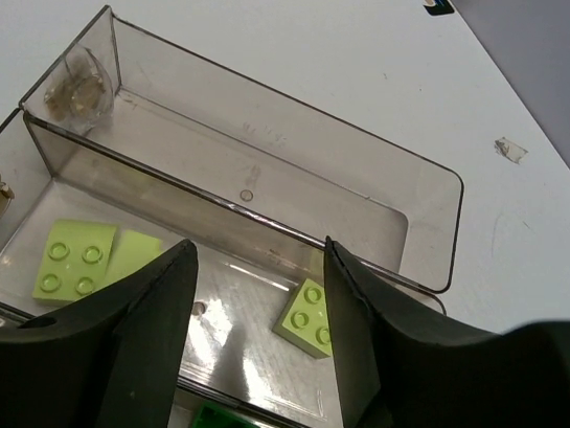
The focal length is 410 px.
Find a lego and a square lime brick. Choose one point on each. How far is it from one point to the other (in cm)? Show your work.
Lego: pixel (302, 324), depth ≈ 22.1 cm
Square lime brick: pixel (74, 262), depth ≈ 20.5 cm
Difference in the image plane ≈ 12.1 cm
Depth difference = 22.1 - 20.5 = 1.6 cm
Straight-line distance = sqrt(difference in the image plane^2 + depth difference^2) = sqrt(12.1^2 + 1.6^2) = 12.2 cm
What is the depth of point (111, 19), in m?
0.23
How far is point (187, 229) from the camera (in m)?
0.25
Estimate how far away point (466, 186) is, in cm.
32.0
